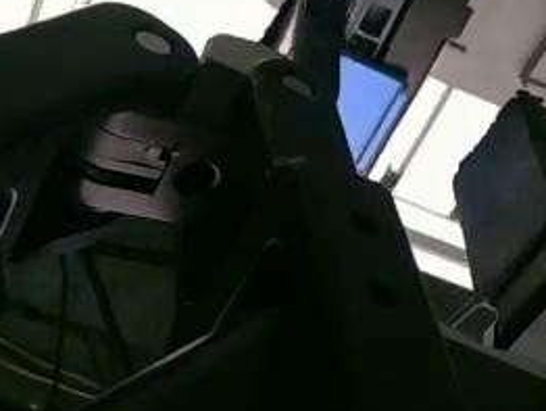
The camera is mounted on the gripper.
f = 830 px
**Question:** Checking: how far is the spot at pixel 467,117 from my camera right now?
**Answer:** 37.6cm.

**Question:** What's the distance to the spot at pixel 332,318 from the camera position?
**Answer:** 7.6cm.

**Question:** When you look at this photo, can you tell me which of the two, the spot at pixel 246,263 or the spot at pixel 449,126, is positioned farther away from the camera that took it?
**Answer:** The spot at pixel 449,126.

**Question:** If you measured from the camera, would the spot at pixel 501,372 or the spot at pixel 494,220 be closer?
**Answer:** The spot at pixel 501,372.

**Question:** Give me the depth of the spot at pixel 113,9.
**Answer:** 10.9cm.

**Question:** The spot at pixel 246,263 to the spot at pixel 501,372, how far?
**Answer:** 3.1cm.

